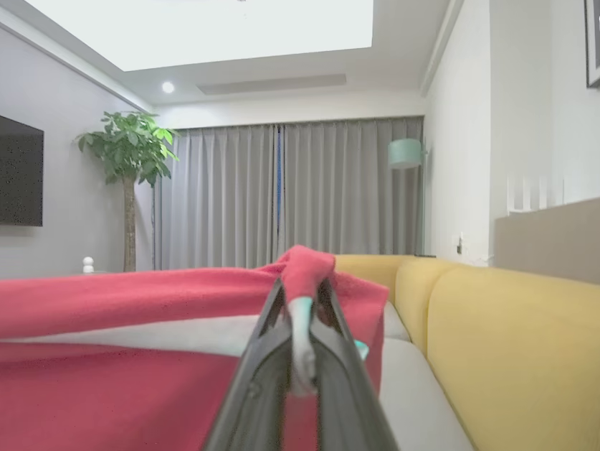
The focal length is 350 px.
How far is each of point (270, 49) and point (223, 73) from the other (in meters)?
0.65

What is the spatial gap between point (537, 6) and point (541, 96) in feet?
1.38

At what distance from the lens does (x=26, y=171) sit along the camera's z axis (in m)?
2.41

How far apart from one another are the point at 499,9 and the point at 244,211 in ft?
8.99

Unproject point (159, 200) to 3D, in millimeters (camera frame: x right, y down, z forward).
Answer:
(-1558, -279, 3955)

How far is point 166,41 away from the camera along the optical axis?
2774 millimetres

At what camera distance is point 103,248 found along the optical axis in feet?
10.59

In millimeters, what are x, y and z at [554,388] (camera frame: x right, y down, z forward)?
(368, 235, 486)

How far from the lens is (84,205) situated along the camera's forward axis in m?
3.03

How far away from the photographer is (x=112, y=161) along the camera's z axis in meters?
3.20

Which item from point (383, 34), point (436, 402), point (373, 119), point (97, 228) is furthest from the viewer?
point (373, 119)

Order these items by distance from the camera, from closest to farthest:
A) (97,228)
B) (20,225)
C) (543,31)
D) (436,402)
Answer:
(436,402) → (543,31) → (20,225) → (97,228)

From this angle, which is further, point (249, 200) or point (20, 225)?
point (249, 200)

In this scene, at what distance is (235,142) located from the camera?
12.682 ft

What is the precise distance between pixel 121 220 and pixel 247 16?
7.204 ft

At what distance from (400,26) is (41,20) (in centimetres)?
251.1

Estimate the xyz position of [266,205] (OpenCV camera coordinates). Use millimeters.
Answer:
(-355, -204, 3765)

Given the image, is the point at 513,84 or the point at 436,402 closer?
the point at 436,402

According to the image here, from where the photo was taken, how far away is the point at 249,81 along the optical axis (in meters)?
3.49

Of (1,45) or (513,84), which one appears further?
(1,45)

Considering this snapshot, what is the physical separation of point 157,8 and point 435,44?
2.01m

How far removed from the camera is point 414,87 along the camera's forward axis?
3.48m

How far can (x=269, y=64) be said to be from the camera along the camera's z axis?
10.477 ft
